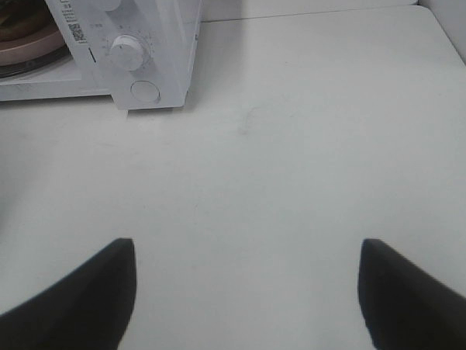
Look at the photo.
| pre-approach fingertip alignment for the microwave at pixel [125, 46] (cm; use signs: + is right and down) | [-13.0, -4.0] |
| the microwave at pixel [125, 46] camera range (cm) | 43.4 |
